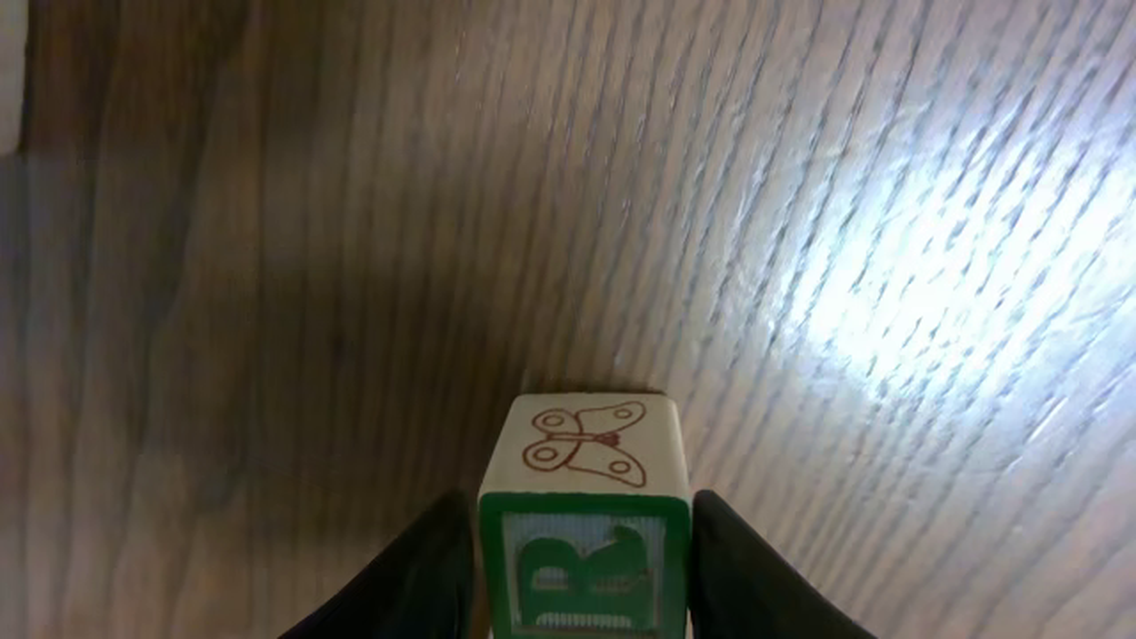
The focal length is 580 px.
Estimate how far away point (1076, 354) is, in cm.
9.7
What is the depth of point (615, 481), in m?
0.082
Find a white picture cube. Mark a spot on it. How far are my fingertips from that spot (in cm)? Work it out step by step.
Where the fingertips would meet: pixel (566, 524), depth ~ 9.5 cm
White picture cube: pixel (586, 487), depth ~ 8.0 cm
Forward = object depth - fingertip depth = 8.0 - 9.5 = -1.5 cm
Right of the fingertips ~ 0.3 cm
Down from the fingertips ~ -1.0 cm
Distance = sqrt(forward**2 + right**2 + down**2) = sqrt((-1.5)**2 + 0.3**2 + (-1.0)**2) = 1.8 cm
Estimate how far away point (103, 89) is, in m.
0.097
